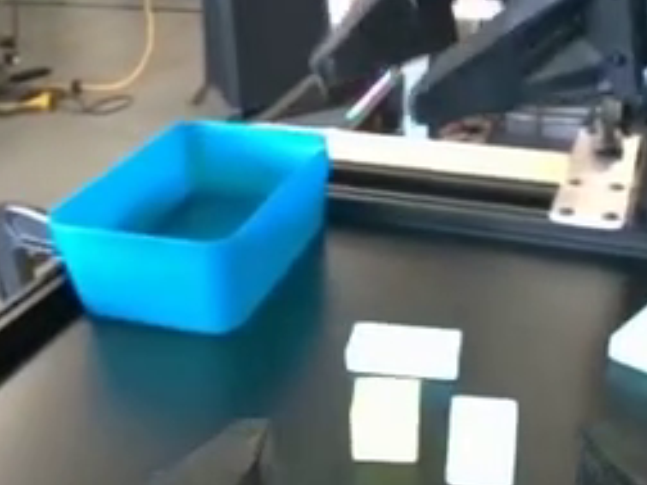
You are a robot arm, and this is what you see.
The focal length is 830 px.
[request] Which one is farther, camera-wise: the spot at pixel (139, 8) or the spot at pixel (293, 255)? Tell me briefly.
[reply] It would be the spot at pixel (139, 8).
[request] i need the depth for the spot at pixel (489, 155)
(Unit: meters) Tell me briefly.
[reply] I'd say 0.695 meters.
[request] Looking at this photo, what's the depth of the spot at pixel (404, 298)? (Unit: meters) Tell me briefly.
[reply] It's 0.525 meters away.
